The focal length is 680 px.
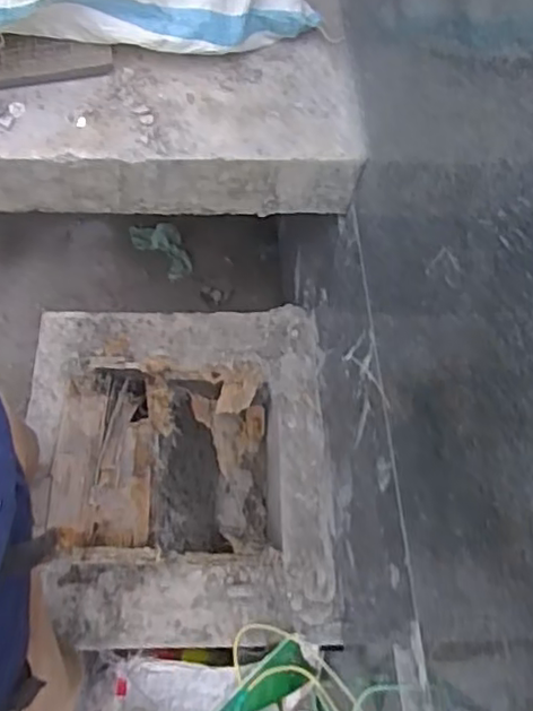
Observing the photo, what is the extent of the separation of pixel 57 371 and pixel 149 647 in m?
0.410

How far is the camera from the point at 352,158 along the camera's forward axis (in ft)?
2.629

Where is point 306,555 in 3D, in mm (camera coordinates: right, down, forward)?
(50, 270, 1064)

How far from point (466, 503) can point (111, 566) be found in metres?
0.601

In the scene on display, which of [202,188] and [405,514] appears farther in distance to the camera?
[202,188]

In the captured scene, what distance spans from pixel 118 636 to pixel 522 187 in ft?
2.678

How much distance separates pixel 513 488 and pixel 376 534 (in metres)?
0.386

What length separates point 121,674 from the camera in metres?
1.018

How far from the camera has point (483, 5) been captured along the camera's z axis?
2.484 feet

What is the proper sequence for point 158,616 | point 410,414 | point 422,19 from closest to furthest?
point 410,414, point 422,19, point 158,616

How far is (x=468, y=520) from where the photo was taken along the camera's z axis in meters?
0.598

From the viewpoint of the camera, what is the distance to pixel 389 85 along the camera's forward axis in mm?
820

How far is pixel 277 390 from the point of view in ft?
3.723

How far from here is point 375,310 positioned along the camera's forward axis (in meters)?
0.802

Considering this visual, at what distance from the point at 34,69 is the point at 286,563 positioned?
760 millimetres

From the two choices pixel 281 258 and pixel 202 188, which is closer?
pixel 202 188

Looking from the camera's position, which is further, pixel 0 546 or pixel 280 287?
pixel 280 287

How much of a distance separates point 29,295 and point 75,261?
0.127 meters

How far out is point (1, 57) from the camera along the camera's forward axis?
758 mm

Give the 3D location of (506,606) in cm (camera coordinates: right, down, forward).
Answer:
(16.4, 16.6, 54.3)

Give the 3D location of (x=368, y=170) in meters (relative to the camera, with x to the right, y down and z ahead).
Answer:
(0.119, -0.222, 0.790)

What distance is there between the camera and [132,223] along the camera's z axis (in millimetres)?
1530

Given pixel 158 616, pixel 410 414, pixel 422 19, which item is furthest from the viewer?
pixel 158 616
